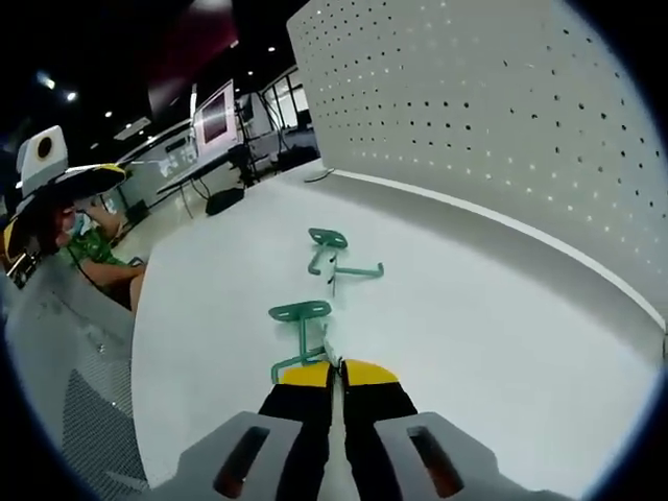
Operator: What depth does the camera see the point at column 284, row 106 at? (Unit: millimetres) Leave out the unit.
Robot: 4336
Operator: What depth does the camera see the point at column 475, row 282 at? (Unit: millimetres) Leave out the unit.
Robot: 150
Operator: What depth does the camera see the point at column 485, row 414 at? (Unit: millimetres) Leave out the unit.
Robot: 76
